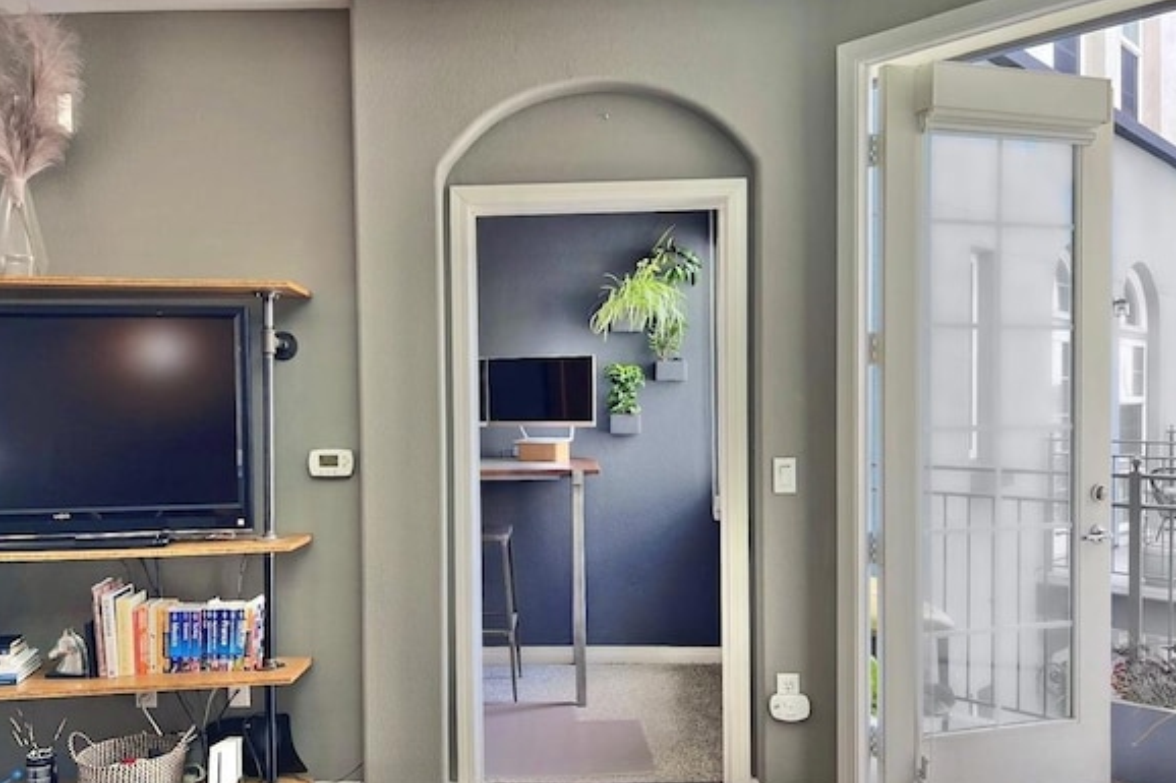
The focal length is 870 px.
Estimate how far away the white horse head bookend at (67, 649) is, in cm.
269.9
